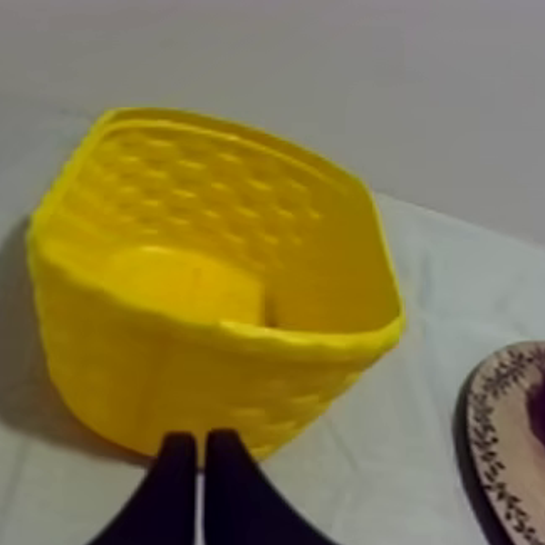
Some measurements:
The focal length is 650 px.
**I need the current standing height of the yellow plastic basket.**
11.2 cm.

